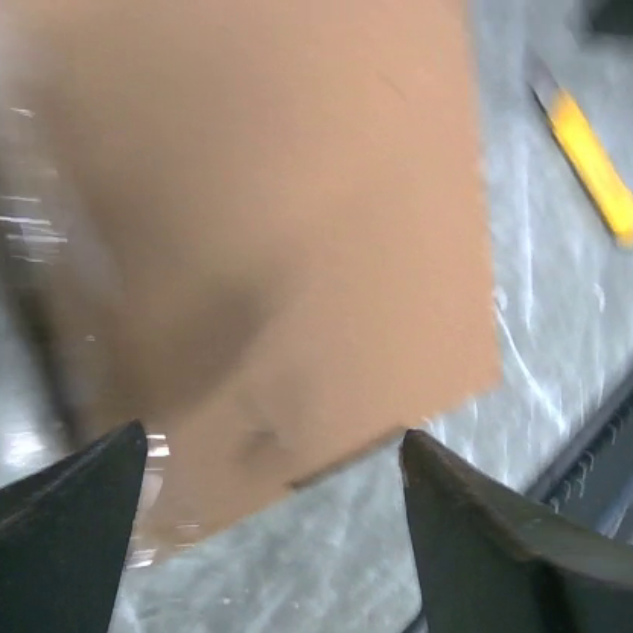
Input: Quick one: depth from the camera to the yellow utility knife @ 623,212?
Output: 39.3 cm
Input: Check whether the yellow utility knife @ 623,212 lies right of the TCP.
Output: yep
